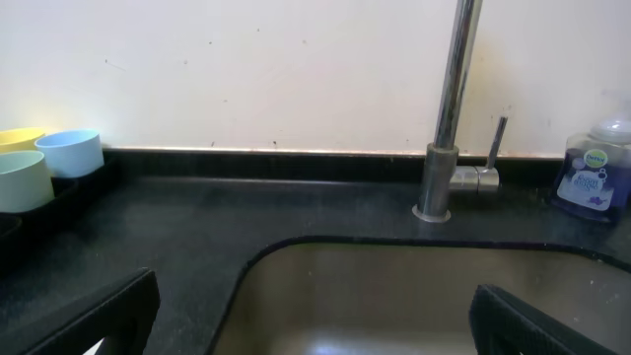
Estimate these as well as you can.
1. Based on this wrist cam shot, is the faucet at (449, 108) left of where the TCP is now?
no
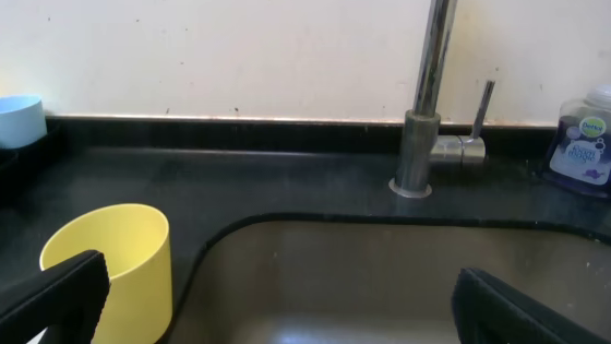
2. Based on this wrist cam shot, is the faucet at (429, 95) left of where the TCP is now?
no
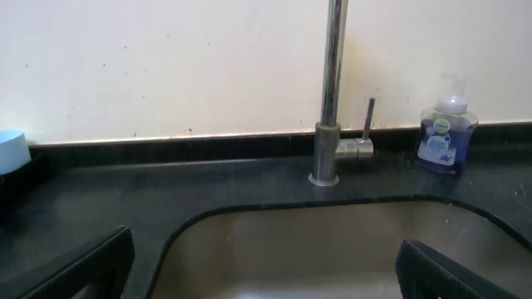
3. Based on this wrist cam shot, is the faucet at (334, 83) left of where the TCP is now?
no
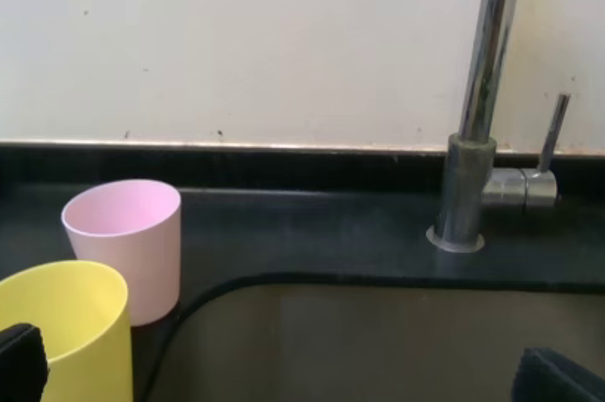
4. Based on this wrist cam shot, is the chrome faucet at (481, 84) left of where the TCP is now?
no
